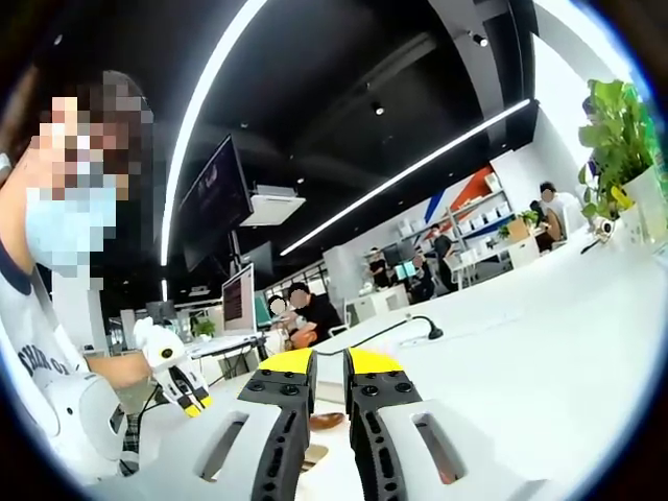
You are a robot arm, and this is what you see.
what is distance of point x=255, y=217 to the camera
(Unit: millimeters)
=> 3521mm.
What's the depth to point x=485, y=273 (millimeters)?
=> 3698mm.
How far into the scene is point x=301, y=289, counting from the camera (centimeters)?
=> 264.4cm.
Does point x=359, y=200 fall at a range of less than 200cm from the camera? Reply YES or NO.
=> NO.
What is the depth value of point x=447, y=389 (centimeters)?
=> 21.4cm.
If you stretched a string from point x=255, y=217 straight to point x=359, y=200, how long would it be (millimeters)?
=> 2153mm.
